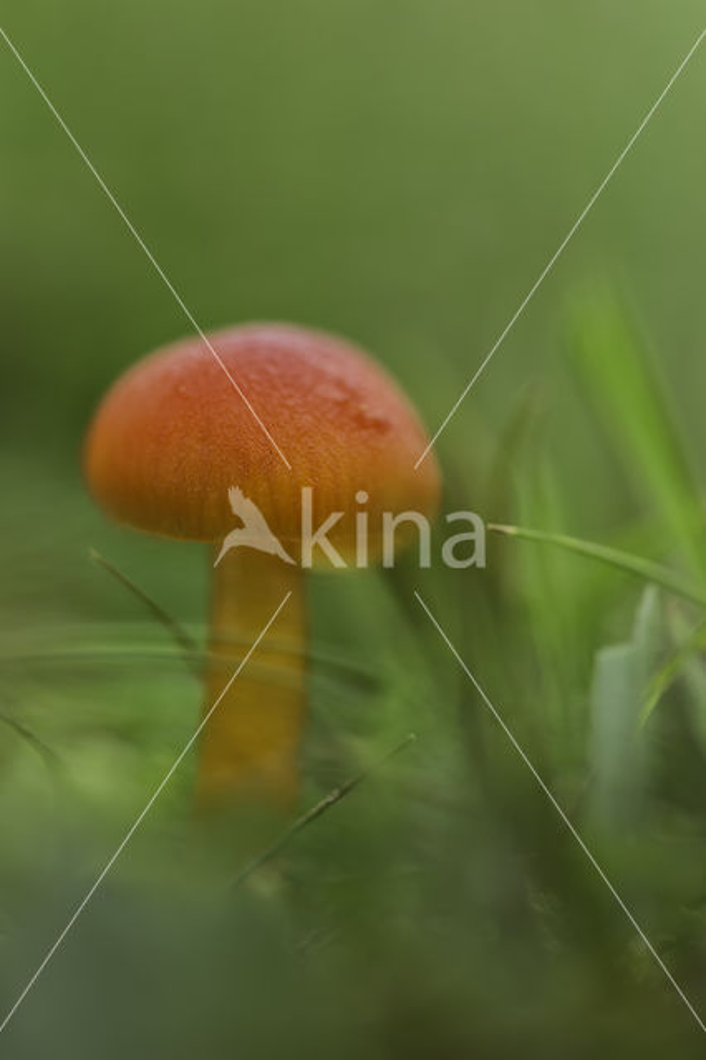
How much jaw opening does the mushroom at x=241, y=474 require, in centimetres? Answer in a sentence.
Width-wise, the mushroom at x=241, y=474 comes in at 2.6 centimetres.

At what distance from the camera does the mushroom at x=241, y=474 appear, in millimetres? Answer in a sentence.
The mushroom at x=241, y=474 appears at a camera distance of 112 millimetres.

